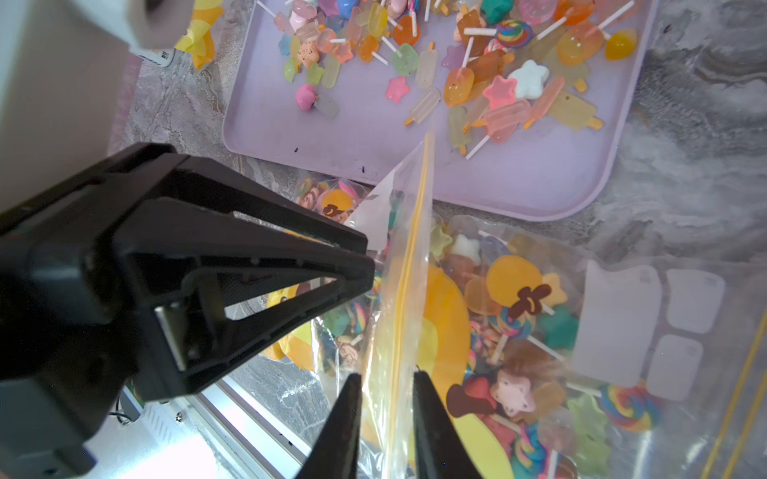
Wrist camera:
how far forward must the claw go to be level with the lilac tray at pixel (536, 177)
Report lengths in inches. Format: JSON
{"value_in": 4.4}
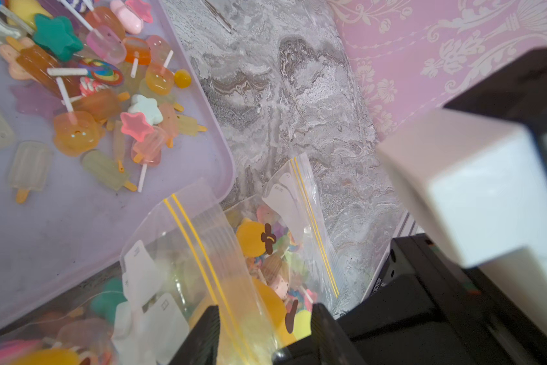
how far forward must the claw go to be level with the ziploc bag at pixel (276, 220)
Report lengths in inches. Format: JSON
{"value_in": 4.0}
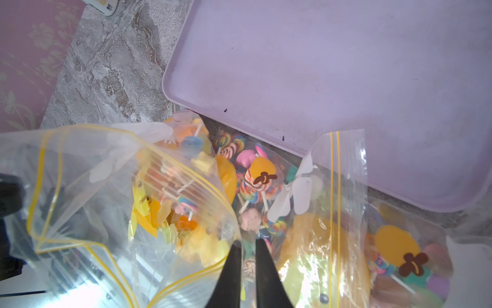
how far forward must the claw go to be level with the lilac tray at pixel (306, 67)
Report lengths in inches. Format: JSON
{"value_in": 6.6}
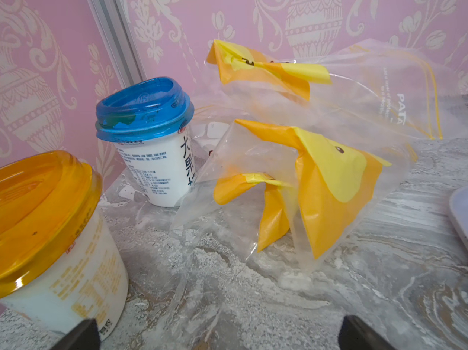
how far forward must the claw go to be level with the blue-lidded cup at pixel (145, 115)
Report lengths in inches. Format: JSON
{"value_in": 6.2}
